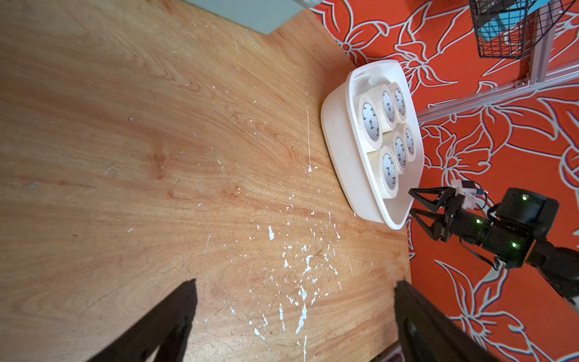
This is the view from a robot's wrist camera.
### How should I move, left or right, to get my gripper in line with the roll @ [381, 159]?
Right, that's it.

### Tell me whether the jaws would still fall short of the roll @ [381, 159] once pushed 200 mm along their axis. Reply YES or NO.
YES

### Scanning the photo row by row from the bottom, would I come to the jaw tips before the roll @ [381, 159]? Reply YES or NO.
YES.

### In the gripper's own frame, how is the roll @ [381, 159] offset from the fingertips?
Move 187 mm to the right, 74 mm down and 330 mm forward.

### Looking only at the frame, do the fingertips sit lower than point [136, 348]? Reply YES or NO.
NO.

